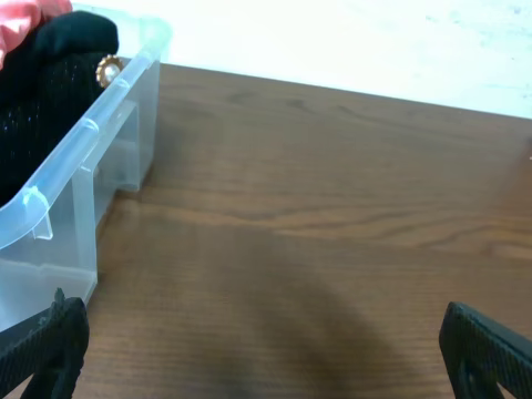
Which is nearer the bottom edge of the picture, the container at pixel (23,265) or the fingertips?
the fingertips
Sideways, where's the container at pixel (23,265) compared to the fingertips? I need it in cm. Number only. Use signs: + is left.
+11.9
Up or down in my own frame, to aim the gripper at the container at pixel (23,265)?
down
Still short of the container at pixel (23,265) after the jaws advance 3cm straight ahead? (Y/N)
Y
